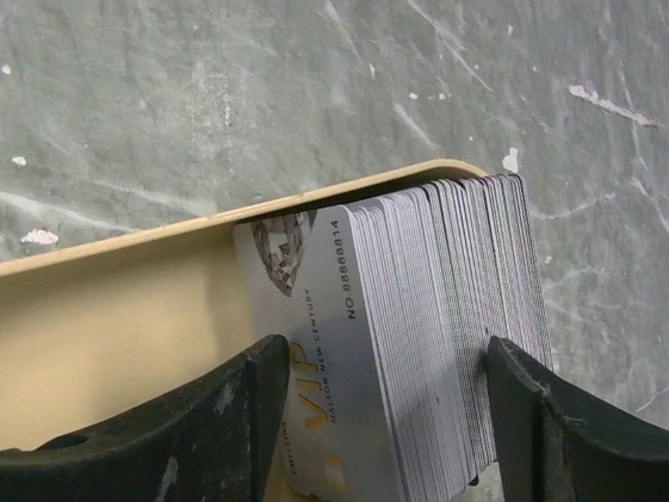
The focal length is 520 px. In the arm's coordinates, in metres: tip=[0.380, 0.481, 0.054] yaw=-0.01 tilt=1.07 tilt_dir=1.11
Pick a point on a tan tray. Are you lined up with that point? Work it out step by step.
Tan tray: pixel (48, 339)
Going straight down, the gripper lands at: (386, 348)
Error right in the picture ≈ -0.079 m
Error up in the picture ≈ 0.004 m
Picture right, in the arm's axes = (cos(yaw), sin(yaw)) = (cos(-0.01), sin(-0.01)) = (1.000, -0.010)
Picture up, in the arm's axes = (-sin(yaw), cos(yaw)) = (0.010, 1.000)
Move = error right × picture right + error up × picture up = -0.079 × (1.000, -0.010) + 0.004 × (0.010, 1.000) = (-0.079, 0.005) m
New position = tip + move = (0.380, 0.481) + (-0.079, 0.005) = (0.301, 0.486) m
Length of the move = √((-0.079)² + 0.005²) = 0.079 m
Lined up (within 0.02 m)? 0.079 ≥ 0.02, so no
